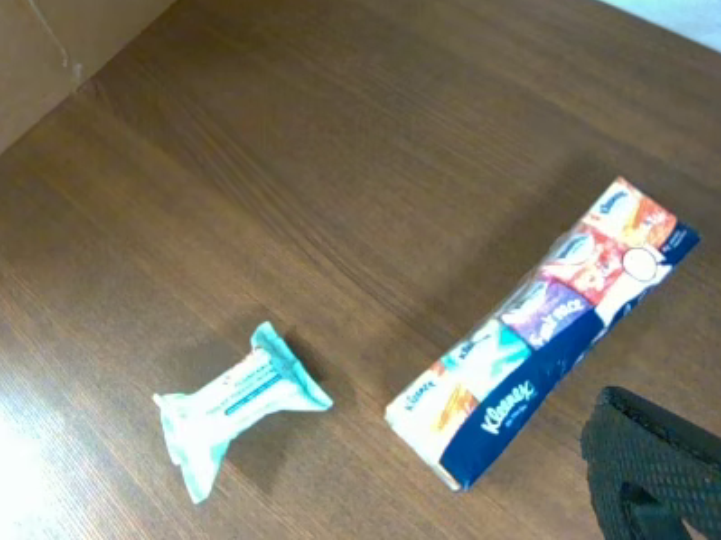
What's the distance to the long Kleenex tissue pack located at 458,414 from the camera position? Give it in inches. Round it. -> 16 in
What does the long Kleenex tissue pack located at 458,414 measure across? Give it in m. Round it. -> 0.06 m
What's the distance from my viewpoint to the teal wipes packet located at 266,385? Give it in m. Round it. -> 0.44 m
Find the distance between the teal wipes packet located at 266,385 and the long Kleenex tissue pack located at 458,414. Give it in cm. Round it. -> 14 cm
